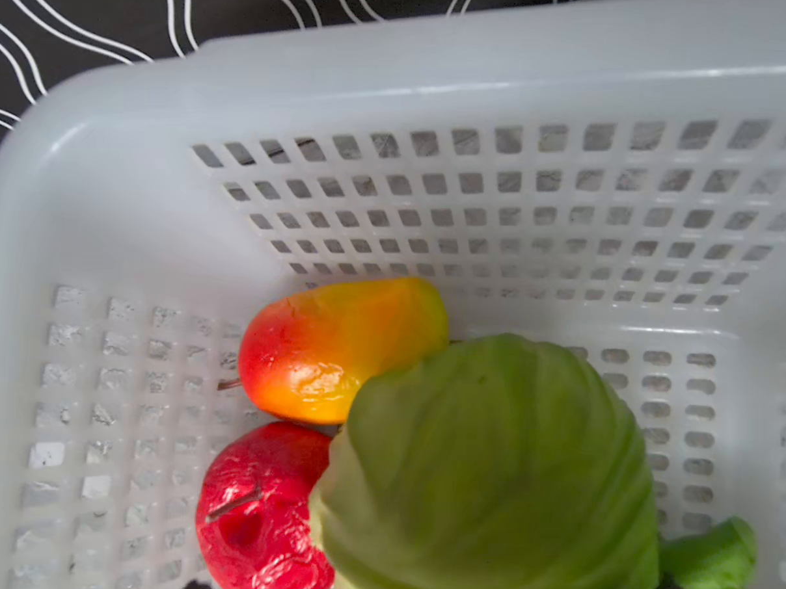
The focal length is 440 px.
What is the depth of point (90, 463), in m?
0.132
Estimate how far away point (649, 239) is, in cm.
13.1
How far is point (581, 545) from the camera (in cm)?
9.9
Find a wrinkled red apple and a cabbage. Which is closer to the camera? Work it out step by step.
Wrinkled red apple: at (257, 523), depth ≈ 14.4 cm
Cabbage: at (488, 496), depth ≈ 9.9 cm
Comparison: 9.9 < 14.4
Answer: cabbage
